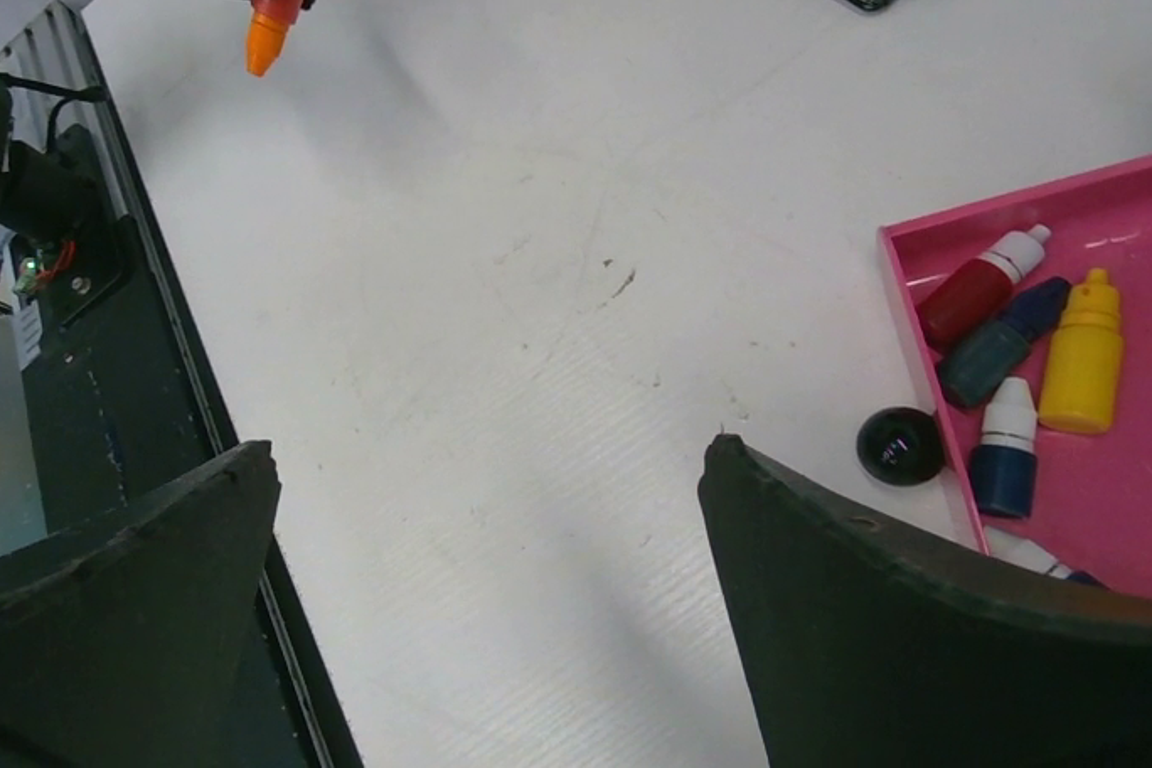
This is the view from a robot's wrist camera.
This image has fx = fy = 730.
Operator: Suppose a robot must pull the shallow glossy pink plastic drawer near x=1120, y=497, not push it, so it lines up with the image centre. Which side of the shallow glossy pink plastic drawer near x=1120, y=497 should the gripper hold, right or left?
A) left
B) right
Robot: A
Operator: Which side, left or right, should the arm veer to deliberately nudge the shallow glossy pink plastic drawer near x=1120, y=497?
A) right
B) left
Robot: A
